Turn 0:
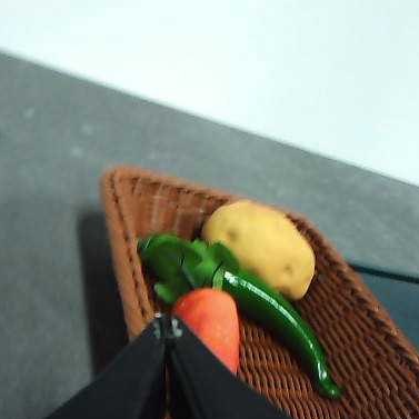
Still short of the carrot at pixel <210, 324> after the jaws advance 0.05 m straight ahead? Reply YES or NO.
YES

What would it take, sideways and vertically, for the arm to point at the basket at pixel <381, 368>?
0.136 m right and 0.123 m down to line up with the basket at pixel <381, 368>.

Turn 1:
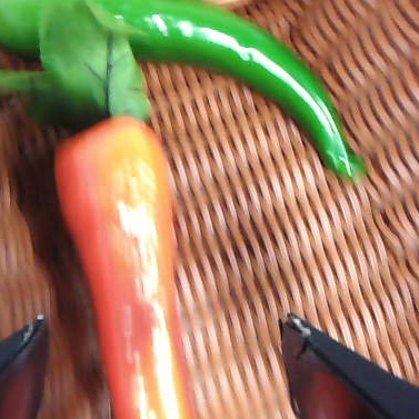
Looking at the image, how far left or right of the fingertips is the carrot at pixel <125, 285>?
0.014 m left, approximately.

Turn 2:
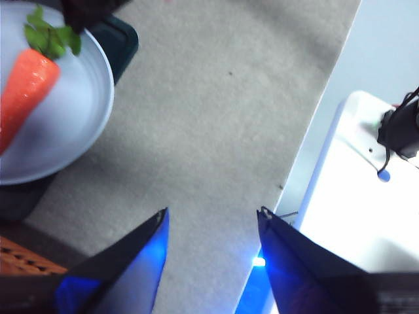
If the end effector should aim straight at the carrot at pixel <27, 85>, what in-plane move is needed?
Shift 0.186 m left and 0.035 m up.

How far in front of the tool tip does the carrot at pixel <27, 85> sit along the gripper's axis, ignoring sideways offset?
Approx. 0.189 m.

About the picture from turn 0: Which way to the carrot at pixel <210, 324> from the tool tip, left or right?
Right.

